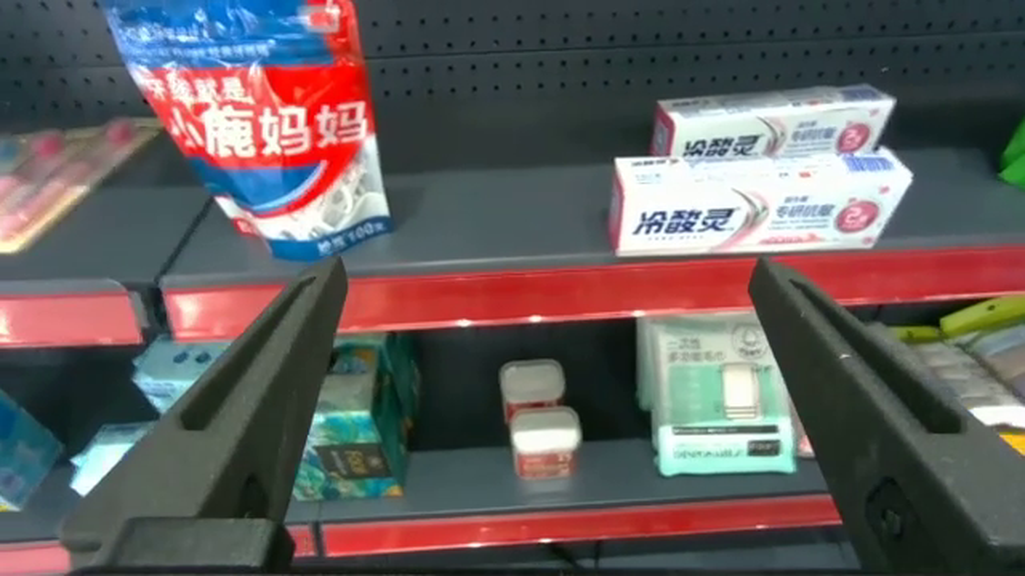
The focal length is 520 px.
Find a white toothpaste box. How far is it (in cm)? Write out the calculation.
Position in the image: (812, 202)
Opposite edges: (613, 208), (901, 198)
Apparent span = sqrt((901 - 613)**2 + (208 - 198)**2) = 288 px
Real span ~ 19.0 cm
Depth = focal length * real span / apparent span = 520 * 19.0 / 288 = 34.3 cm
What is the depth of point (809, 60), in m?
0.564
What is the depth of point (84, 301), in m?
0.371
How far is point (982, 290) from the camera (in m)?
0.384
